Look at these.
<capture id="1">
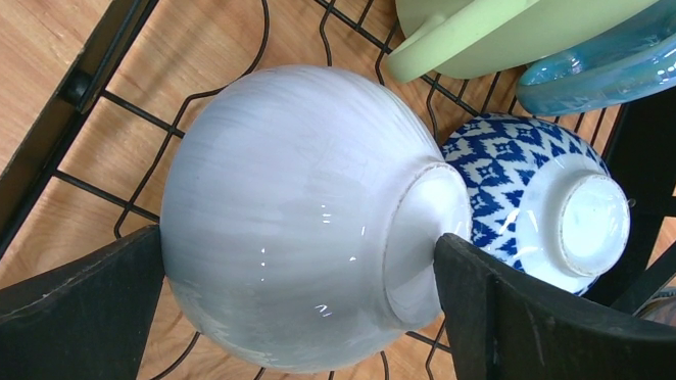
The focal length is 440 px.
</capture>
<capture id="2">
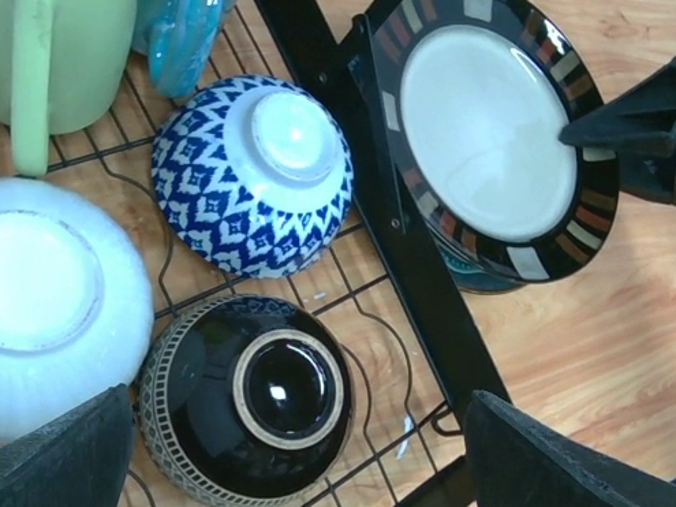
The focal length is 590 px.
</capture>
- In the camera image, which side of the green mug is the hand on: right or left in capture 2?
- Right
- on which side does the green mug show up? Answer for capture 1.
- Right
